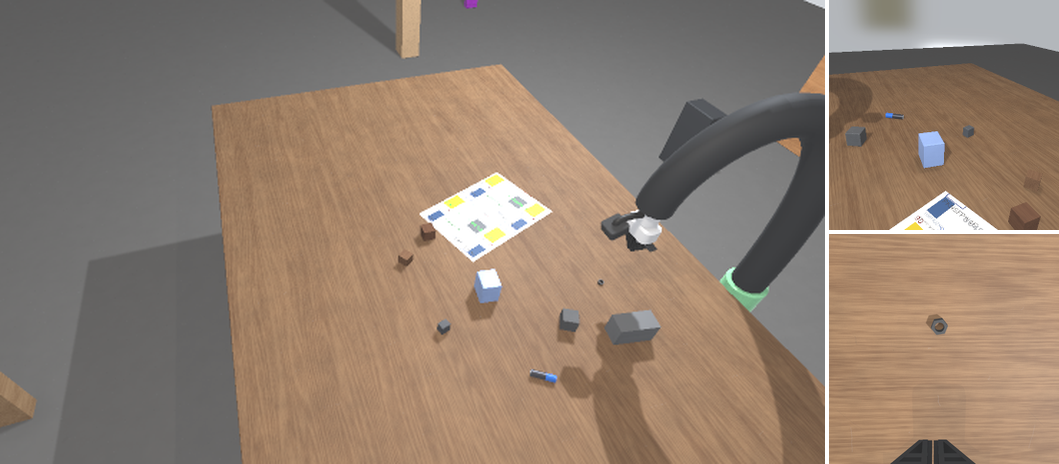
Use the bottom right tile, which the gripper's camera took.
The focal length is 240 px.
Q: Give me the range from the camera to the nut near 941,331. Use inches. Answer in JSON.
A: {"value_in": 8.3}
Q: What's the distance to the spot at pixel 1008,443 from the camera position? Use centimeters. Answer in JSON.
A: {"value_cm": 26.8}
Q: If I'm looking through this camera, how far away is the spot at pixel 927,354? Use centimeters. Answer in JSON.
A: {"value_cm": 22.3}
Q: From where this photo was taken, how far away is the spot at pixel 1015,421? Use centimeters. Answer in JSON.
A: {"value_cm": 25.8}
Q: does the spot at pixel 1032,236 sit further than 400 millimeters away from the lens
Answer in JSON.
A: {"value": false}
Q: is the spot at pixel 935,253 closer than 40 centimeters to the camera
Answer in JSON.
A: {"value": true}
